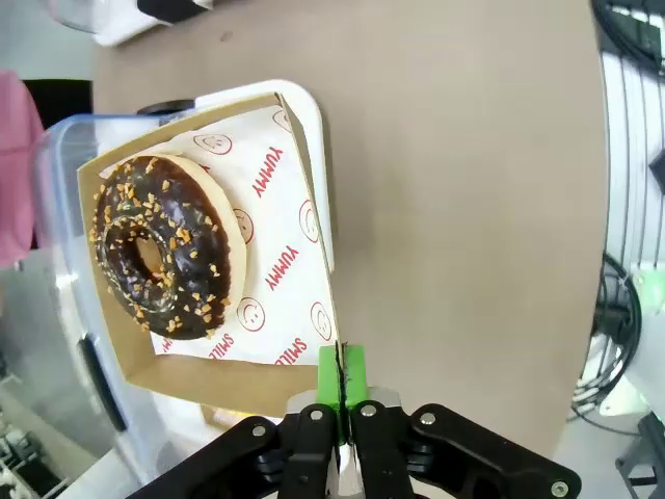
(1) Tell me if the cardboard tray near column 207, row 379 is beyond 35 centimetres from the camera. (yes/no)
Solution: no
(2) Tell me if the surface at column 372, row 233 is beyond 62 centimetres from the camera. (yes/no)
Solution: no
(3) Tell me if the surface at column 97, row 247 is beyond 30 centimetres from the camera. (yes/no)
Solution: no
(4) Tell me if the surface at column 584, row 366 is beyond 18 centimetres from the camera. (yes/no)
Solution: yes
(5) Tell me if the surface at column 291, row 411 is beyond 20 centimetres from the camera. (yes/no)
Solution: no
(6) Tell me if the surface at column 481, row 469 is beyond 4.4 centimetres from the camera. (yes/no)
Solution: yes
